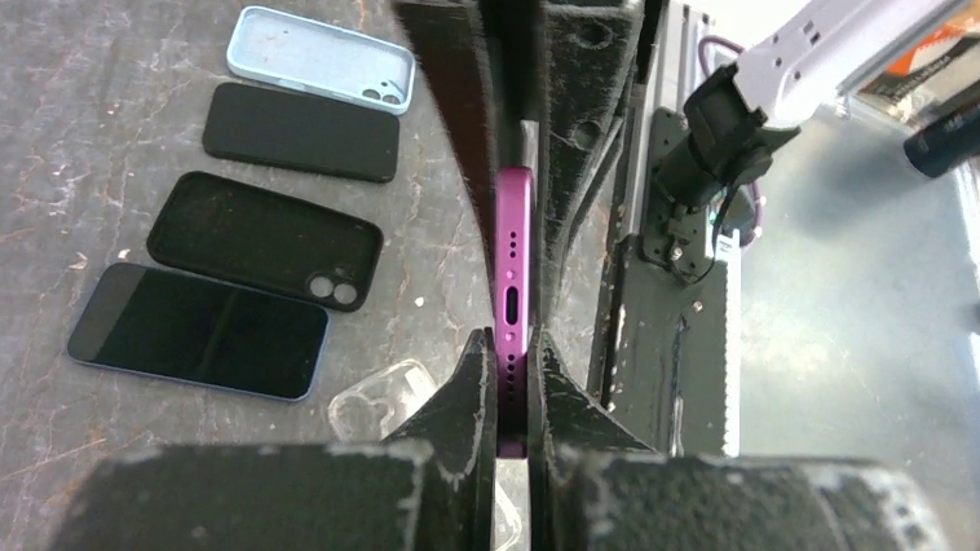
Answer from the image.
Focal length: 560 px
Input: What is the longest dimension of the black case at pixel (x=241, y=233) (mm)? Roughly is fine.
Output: Approximately 153mm.
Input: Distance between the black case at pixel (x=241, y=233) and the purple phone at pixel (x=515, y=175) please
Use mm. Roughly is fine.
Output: They're about 343mm apart.
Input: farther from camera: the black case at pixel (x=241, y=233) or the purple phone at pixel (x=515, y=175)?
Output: Farther: the black case
